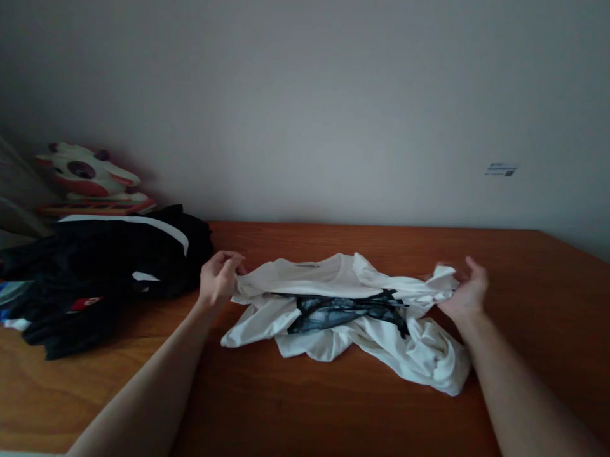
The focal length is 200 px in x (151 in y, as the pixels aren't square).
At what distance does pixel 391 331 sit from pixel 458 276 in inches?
6.84

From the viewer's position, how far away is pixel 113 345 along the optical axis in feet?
1.011

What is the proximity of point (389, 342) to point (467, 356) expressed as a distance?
108 millimetres

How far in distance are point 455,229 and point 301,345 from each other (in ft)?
2.274

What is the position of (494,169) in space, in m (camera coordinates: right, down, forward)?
(0.589, -0.245, 0.606)

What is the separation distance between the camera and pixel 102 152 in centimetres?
57.9

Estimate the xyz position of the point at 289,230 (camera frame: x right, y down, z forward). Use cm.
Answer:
(-5.1, 0.8, 64.5)

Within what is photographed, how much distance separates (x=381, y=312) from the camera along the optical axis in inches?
12.58

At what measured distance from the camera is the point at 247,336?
11.53 inches

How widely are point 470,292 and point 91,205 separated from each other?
1.061 m

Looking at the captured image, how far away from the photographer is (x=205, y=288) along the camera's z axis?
0.335 meters

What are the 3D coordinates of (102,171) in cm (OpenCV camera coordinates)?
(-59.3, -22.4, 59.2)

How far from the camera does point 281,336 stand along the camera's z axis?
0.322 metres

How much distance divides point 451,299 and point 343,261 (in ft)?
0.757

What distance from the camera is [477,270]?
321 millimetres

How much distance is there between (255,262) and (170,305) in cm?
19.6

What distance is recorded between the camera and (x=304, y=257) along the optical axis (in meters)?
0.526

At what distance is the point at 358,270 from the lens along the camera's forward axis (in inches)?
17.66
